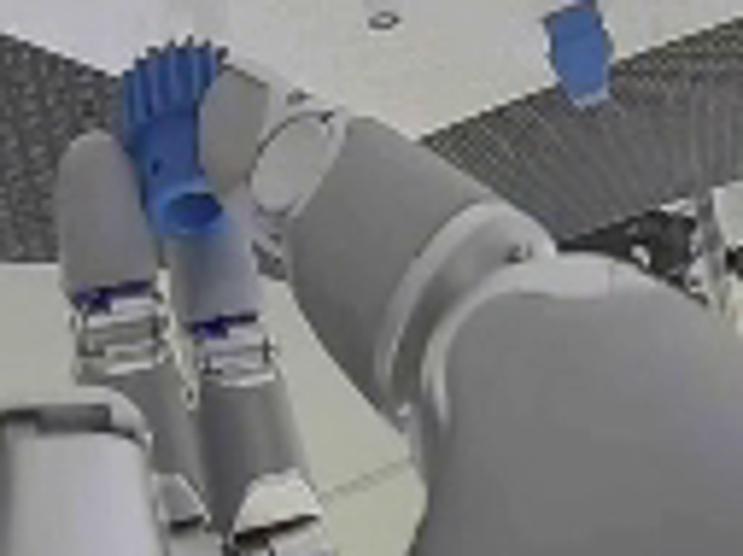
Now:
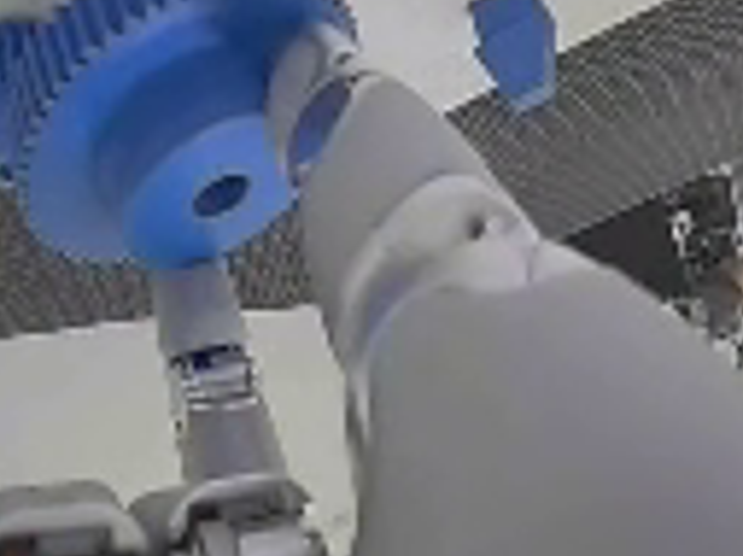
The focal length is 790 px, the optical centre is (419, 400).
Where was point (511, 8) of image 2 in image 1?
[578, 26]
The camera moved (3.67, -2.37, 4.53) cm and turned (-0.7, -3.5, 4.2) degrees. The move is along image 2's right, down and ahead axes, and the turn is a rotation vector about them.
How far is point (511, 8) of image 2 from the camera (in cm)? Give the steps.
Same point in image 1: (578, 26)
Lens distortion: too large to triangulate
Estimated depth ≈ 19.0 cm
